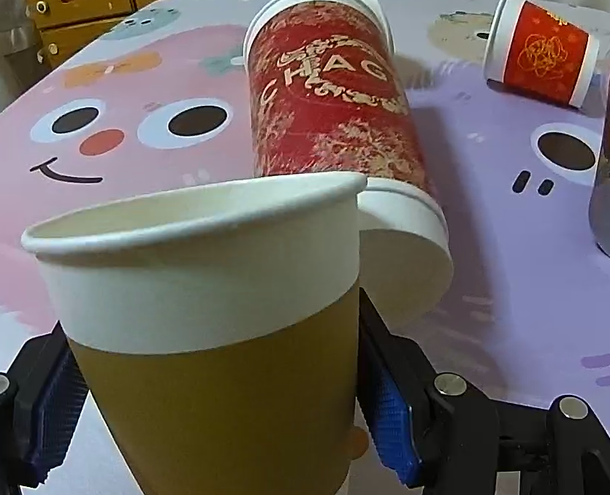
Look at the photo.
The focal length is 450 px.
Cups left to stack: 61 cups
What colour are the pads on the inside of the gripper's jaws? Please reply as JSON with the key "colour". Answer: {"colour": "blue"}
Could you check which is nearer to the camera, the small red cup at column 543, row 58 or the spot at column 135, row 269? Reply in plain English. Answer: The spot at column 135, row 269 is closer.
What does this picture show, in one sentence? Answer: A black gripper holds a two-tone paper cup above a table covered with pastel cartoon faces, where cups with red designs lie on their sides.
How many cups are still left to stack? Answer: There are 61 cups left to stack.
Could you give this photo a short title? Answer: Gripper Holding a Paper Cup
